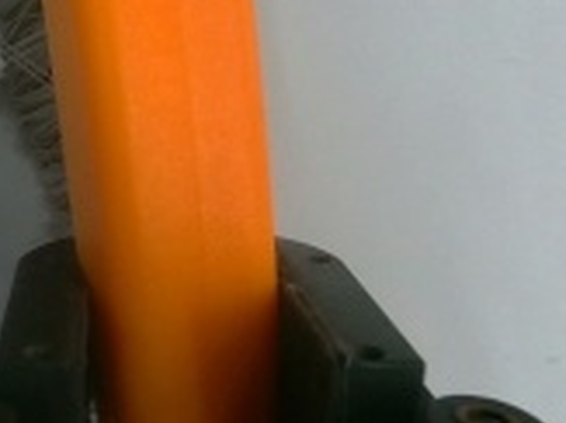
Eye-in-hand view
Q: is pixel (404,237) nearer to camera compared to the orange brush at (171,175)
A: No
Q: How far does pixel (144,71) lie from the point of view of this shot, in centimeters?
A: Close to 8 centimeters.
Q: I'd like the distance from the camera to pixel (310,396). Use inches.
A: Estimated at 3 inches.
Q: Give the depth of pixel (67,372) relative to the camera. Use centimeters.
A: Around 7 centimeters.
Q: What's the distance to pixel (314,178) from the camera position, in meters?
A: I'd estimate 0.18 meters.
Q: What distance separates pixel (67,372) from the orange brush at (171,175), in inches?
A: That's roughly 1 inch.
